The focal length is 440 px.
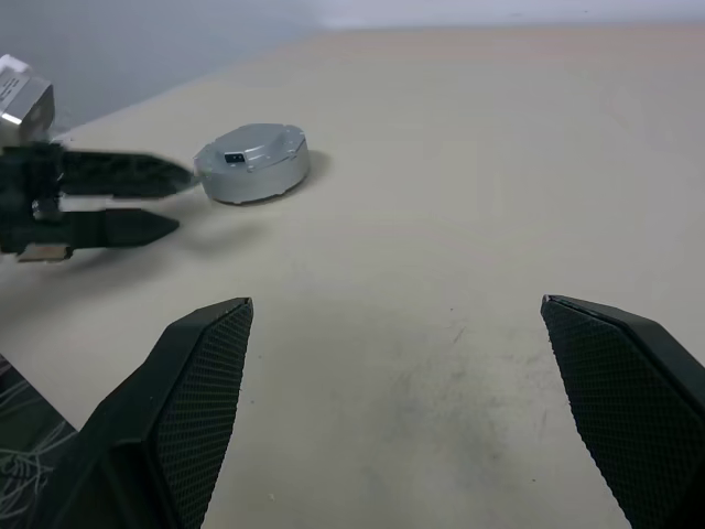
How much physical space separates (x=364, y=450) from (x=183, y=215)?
0.234 meters

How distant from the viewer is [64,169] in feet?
0.785

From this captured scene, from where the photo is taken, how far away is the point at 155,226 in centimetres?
29.4

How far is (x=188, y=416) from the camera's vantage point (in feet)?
0.219

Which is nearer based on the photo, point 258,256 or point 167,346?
point 167,346

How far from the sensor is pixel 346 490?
0.515ft

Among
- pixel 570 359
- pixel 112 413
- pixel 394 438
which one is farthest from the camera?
pixel 394 438

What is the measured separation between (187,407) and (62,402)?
196 millimetres

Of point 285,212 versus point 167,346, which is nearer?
point 167,346

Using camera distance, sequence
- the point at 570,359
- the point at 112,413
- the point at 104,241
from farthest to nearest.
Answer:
the point at 104,241 > the point at 570,359 > the point at 112,413

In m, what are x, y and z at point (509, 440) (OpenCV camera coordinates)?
(0.061, 0.066, 0.161)

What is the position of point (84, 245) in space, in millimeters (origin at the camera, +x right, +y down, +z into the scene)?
(-159, -12, 262)

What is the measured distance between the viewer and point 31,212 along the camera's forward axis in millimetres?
238

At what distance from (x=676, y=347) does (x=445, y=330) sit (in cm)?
13.8

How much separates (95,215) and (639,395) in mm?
284

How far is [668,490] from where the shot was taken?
0.064 meters

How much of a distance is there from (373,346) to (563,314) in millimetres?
122

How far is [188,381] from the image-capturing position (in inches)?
2.63

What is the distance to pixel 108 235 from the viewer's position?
0.888ft

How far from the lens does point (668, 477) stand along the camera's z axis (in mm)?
64

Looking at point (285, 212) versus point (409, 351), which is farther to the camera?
point (285, 212)

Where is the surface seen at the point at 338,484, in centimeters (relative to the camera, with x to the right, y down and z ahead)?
(-0.3, 8.1, 15.9)
